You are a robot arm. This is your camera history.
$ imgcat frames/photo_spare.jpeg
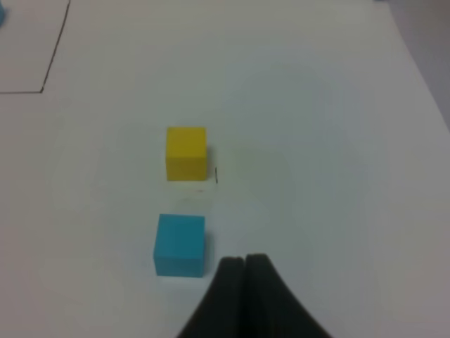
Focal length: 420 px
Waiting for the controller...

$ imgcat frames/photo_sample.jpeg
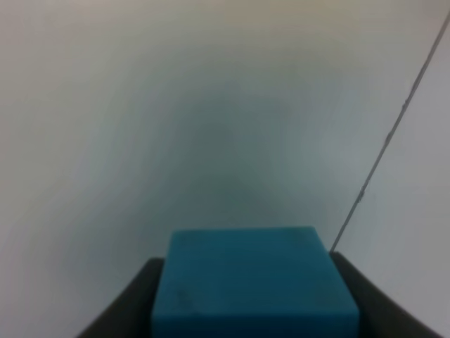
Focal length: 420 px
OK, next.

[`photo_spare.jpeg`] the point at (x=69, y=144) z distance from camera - 0.460 m
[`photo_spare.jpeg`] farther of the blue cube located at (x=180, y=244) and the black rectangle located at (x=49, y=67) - The black rectangle
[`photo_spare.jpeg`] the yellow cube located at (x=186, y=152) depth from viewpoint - 0.411 m
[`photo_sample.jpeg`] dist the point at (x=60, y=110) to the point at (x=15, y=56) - 0.029 m
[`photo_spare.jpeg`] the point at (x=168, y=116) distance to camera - 0.495 m
